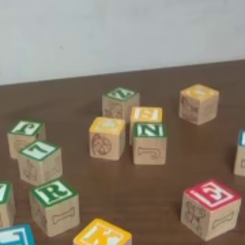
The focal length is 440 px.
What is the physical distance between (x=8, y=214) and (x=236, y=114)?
0.288 metres

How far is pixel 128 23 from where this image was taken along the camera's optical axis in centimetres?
60.5

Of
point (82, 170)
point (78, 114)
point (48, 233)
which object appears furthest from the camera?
point (78, 114)

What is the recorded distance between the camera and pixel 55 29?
0.586 metres

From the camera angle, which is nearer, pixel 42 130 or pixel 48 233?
pixel 48 233

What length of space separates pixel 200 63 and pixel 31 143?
0.325 m

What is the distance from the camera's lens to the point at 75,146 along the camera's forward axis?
462 millimetres

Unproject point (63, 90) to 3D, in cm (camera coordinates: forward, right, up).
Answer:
(58.3, -7.9, 4.2)

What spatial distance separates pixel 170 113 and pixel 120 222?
0.195m

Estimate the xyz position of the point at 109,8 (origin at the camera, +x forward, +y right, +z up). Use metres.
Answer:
(0.591, -0.019, 0.146)

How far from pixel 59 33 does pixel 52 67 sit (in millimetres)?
48

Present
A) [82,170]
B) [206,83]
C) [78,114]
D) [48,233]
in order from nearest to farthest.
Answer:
[48,233]
[82,170]
[78,114]
[206,83]

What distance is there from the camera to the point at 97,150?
1.439ft

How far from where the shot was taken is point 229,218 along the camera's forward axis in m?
0.349

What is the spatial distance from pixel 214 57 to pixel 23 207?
0.384 metres

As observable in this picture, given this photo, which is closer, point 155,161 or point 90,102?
point 155,161

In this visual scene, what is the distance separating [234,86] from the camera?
58.6 cm

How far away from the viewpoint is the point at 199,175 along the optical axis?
1.383 feet

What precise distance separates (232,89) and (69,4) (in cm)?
22.6

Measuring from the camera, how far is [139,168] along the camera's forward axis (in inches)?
16.88

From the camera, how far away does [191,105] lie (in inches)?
19.66

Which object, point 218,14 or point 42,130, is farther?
point 218,14

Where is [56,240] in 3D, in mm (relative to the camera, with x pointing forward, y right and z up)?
(340, -51, -92)
